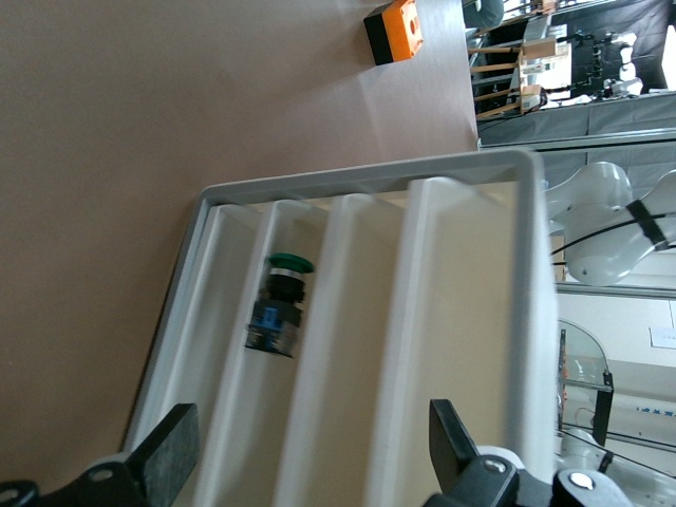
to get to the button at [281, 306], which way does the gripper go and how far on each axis Left 0.04 m, then up 0.01 m, then forward 0.16 m
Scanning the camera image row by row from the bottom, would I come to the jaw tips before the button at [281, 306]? Yes
